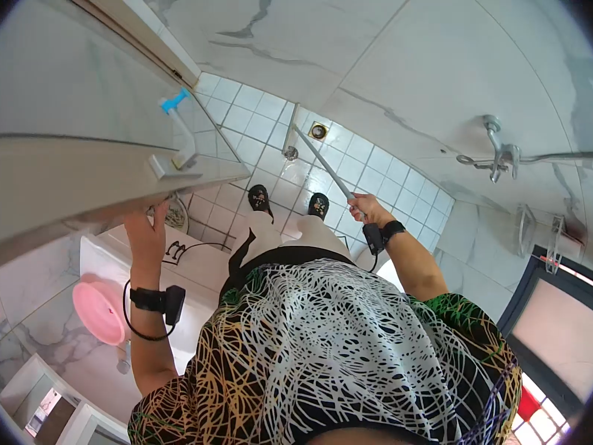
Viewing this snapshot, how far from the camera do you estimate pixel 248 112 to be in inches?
47.40

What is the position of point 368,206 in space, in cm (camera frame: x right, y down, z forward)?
(18.1, -4.1, 55.8)

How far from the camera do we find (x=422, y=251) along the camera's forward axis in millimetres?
412

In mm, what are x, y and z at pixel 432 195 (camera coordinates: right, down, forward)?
(951, -188, 1391)

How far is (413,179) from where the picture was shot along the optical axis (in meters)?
1.365

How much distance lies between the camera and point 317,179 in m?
1.340

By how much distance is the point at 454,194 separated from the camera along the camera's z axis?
127.2 centimetres

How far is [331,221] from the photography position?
1381mm

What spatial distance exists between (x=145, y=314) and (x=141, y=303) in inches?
0.76

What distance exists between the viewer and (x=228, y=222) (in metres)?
1.328

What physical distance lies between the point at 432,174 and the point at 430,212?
0.989 ft

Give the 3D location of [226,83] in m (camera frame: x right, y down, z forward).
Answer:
(-0.417, -0.840, 1.147)

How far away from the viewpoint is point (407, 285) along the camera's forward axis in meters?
0.404

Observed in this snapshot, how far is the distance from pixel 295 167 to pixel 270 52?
0.705m

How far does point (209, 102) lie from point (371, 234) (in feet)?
4.023

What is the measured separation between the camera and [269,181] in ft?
4.304

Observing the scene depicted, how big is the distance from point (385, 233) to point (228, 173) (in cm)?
102.3

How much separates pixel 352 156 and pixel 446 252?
95.2cm
